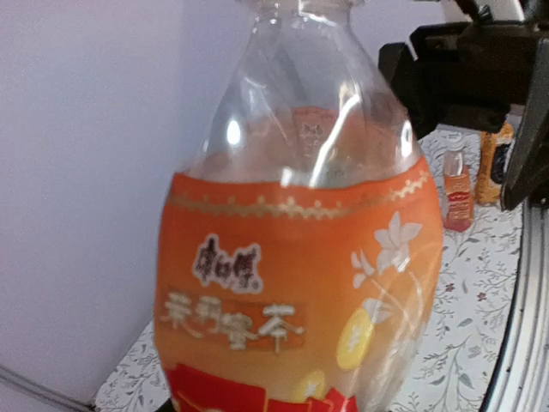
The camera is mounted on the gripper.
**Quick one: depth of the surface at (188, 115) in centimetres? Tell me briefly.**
68.7 centimeters from the camera.

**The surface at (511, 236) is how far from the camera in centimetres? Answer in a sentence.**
It's 43.9 centimeters away.

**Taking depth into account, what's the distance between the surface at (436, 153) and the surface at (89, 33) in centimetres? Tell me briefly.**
Approximately 86.2 centimeters.

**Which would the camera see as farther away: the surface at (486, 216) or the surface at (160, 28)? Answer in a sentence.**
The surface at (160, 28) is farther.

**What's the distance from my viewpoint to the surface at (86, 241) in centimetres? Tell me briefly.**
Roughly 53.8 centimeters.

